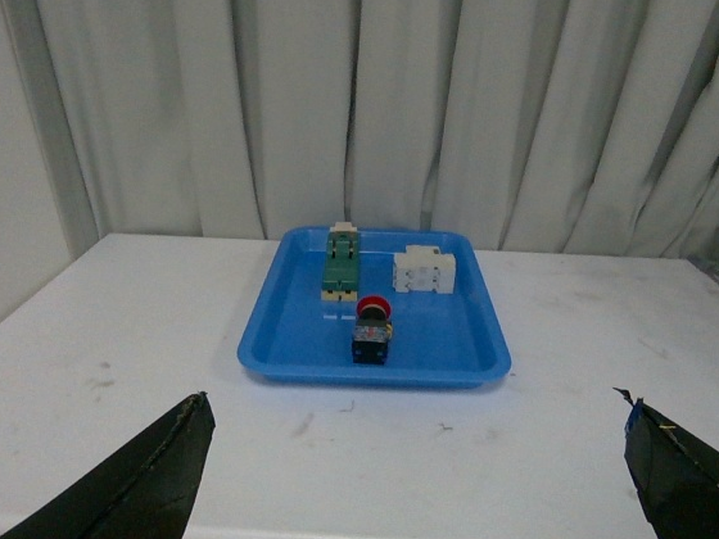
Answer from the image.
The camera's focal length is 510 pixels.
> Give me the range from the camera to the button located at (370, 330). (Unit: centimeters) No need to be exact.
51 cm.
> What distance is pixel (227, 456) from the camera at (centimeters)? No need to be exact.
41 cm.
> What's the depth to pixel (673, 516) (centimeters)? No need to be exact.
8 cm.
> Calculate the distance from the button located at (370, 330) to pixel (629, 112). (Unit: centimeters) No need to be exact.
41 cm.
